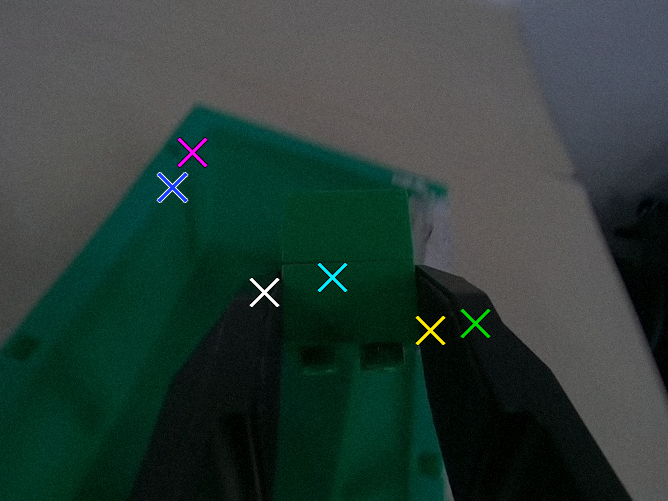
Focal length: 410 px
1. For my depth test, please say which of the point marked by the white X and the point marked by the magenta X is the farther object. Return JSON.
{"answer": "point marked by the magenta X"}
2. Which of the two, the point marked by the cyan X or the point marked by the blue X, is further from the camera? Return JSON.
{"answer": "point marked by the blue X"}
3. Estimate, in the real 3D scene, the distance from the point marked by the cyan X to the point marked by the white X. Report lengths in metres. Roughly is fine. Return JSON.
{"answer_m": 0.02}
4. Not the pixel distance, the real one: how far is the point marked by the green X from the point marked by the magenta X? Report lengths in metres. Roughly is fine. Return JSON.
{"answer_m": 0.13}
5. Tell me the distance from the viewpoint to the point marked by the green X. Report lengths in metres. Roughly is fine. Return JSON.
{"answer_m": 0.07}
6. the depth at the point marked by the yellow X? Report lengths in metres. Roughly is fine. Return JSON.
{"answer_m": 0.08}
